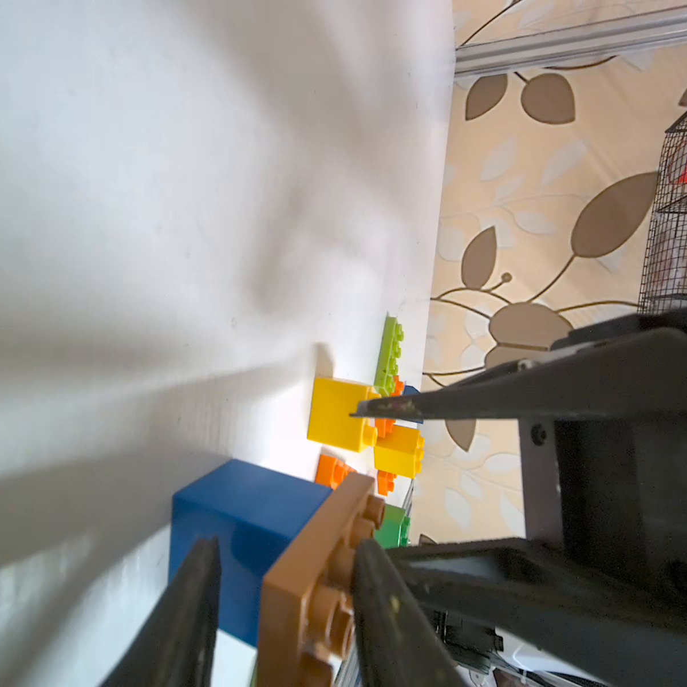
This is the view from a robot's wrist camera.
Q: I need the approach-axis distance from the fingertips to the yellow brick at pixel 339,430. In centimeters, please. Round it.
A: 9 centimeters
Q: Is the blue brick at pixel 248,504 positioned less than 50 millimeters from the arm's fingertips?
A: Yes
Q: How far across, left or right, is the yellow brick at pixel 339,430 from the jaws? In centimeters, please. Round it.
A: Right: 3 centimeters
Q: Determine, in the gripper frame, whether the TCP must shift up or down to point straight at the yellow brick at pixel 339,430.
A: Down
